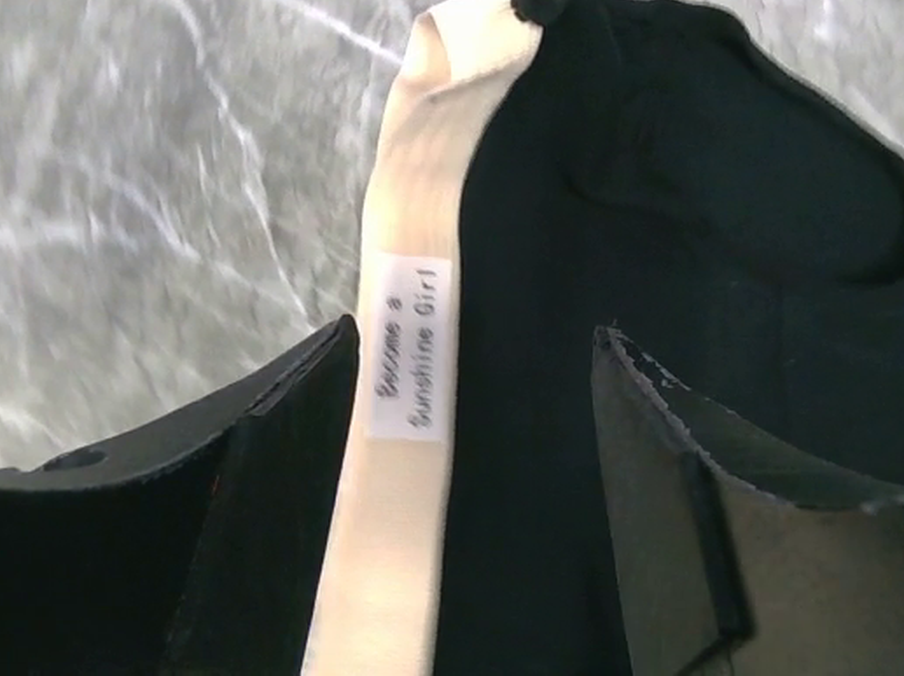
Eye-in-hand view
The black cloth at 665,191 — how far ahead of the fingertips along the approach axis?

10.8 centimetres

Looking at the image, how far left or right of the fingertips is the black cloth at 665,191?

Right by 6.8 centimetres

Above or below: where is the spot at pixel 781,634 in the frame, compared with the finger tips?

Below

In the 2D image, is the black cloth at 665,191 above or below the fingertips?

Above

